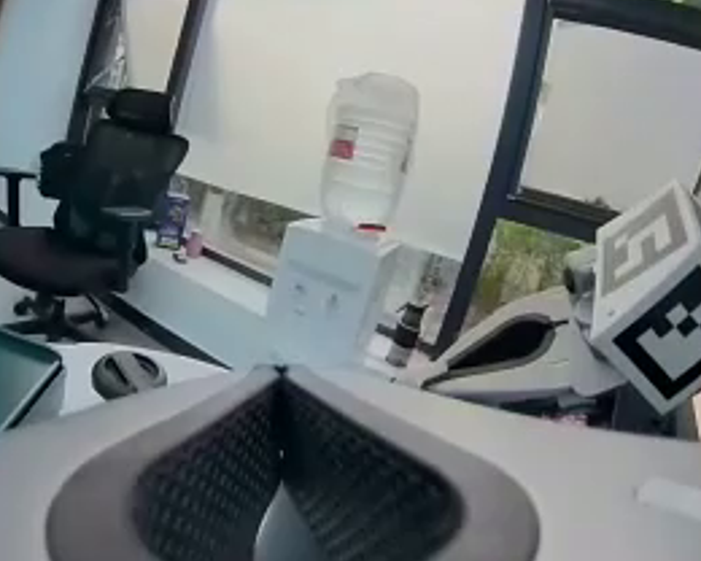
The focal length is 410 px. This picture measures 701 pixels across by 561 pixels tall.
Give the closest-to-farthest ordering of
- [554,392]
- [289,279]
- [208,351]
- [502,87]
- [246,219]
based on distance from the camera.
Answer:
[554,392]
[289,279]
[502,87]
[208,351]
[246,219]

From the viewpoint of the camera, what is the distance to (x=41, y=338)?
4.413 ft

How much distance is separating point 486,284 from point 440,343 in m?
0.291

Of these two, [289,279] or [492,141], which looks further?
[492,141]

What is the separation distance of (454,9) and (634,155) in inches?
35.68

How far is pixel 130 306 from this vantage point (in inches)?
72.16

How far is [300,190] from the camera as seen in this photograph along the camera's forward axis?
5.948 feet

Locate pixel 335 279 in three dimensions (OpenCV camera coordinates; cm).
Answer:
(-4.0, -0.3, 116.3)

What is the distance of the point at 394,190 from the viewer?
46.90 inches

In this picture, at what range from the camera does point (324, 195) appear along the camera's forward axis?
1.203m

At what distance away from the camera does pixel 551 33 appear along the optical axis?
134.3cm

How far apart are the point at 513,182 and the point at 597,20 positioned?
70.7 cm

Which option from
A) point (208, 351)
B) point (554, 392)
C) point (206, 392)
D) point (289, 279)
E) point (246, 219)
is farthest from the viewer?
point (246, 219)

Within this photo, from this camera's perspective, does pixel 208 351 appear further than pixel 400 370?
Yes

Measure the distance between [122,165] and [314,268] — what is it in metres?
0.987

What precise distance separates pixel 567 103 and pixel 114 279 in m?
1.786

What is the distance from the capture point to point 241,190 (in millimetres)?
1917

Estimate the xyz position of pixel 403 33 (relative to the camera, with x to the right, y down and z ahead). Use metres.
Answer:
(0.254, -1.009, 1.504)

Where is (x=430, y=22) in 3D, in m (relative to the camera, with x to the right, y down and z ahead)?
(0.365, -1.029, 1.461)

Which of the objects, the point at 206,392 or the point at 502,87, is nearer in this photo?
the point at 206,392

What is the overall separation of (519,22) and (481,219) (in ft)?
2.582

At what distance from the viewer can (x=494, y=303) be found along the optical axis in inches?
64.76

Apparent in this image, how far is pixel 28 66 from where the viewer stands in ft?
6.273
